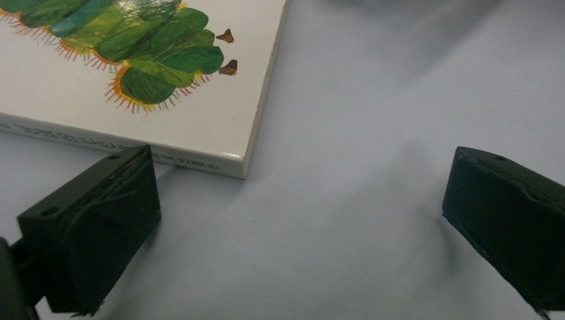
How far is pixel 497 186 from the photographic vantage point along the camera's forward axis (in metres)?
0.07

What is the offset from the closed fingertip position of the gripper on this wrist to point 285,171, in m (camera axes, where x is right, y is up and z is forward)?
(-0.009, -0.002, -0.008)

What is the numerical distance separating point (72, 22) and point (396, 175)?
12.9 cm

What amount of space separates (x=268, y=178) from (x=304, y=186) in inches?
0.51

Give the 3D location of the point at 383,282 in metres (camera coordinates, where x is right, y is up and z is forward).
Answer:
(0.032, -0.039, 0.092)

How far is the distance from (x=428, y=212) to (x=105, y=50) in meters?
0.12

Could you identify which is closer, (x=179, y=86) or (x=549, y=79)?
(x=179, y=86)

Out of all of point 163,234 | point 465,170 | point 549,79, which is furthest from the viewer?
point 549,79

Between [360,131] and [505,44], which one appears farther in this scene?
[505,44]

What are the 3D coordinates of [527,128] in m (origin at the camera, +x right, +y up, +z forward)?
(0.099, 0.013, 0.116)

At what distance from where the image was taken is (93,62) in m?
0.10

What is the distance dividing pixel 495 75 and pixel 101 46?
15.7 centimetres

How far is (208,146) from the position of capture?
0.288 feet

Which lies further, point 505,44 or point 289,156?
point 505,44

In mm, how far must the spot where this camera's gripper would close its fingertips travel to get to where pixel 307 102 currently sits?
25

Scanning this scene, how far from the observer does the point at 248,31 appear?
106mm

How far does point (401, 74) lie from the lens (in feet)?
0.40

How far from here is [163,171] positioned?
0.10 metres

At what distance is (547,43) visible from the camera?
5.28 inches

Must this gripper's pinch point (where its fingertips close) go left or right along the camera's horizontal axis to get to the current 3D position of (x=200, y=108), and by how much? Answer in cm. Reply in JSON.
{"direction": "left", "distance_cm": 3.6}

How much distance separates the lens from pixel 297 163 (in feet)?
0.34

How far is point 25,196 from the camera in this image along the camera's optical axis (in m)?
0.10

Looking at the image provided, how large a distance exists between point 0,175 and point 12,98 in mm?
27

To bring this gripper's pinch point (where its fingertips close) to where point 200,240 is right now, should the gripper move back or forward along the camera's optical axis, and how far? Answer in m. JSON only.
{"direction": "back", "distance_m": 0.019}

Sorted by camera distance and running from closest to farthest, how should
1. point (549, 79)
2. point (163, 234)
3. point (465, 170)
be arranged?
point (465, 170), point (163, 234), point (549, 79)

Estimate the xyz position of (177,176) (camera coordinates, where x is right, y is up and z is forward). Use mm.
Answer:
(-36, -6, 100)

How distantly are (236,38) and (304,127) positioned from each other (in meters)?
0.04
